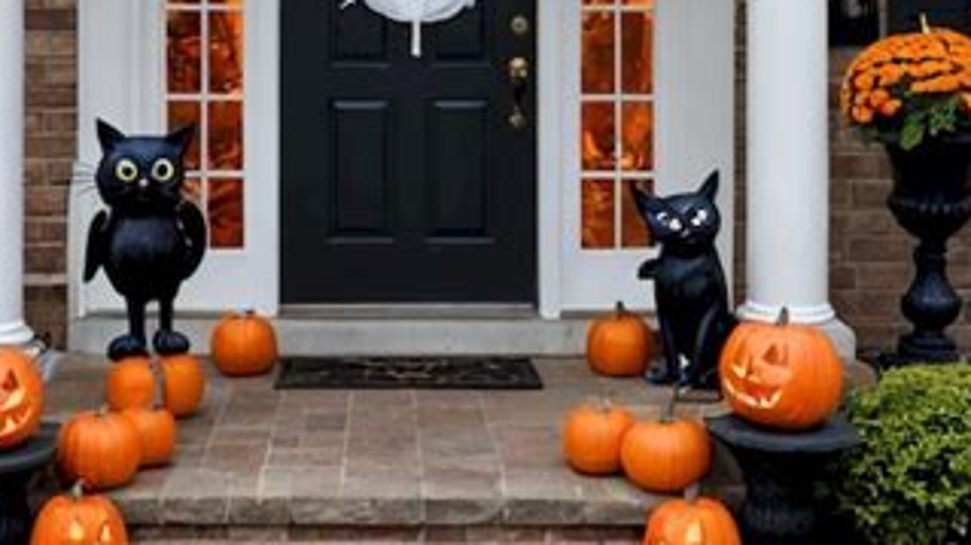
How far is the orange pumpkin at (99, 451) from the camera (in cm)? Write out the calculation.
Edges: (58, 451), (141, 451)
Real size ≈ 24.0 cm
Size in the image = 141 − 58 = 83 px
Focal length ≈ 1650 px
Distance from the camera = focal length × real size / size in the image = 1650 × 24.0 / 83 = 477.1 cm
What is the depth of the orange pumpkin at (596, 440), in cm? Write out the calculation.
Edges: (598, 403), (598, 477)
Real size ≈ 21.9 cm
Size in the image = 477 − 403 = 74 px
Distance from the camera = focal length × real size / size in the image = 1650 × 21.9 / 74 = 488.3 cm
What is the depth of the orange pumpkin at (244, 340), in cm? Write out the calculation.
Edges: (209, 344), (278, 344)
Real size ≈ 25.3 cm
Size in the image = 278 − 209 = 69 px
Distance from the camera = focal length × real size / size in the image = 1650 × 25.3 / 69 = 605.0 cm
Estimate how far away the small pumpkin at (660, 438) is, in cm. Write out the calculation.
Edges: (673, 391), (673, 495)
Real size ≈ 30.3 cm
Size in the image = 495 − 391 = 104 px
Distance from the camera = focal length × real size / size in the image = 1650 × 30.3 / 104 = 480.7 cm
